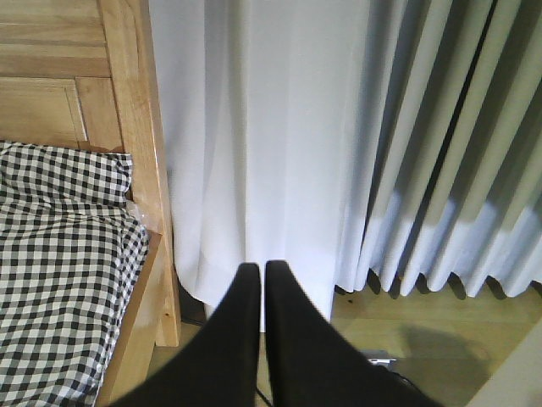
Prompt: How far from the camera would you say the spot at <452, 178> is, in inches?
Response: 42

Prompt: Does the spot at <453, 297> lie beyond 130 in of the camera? Return a boolean.
Response: False

Prompt: Please give distance of the spot at <463, 150> from the spot at <453, 297>. [inches]
Response: 22

Prompt: In this picture, how far from the camera is the spot at <231, 321>, in inches?
Response: 3

Prompt: Please tell me the depth of the spot at <411, 101> as seen from the camera. [inches]
Response: 38

Prompt: Judging from the image, how far is the spot at <452, 178> from the spot at <231, 321>, in inches?
Response: 43

Prompt: which of the spot at <488, 330> and the spot at <220, 275> does the camera see from farther away
Response: spot at <488, 330>

Prompt: What's the spatial distance between the spot at <488, 330> and the spot at <411, 101>, in inches?
Response: 30

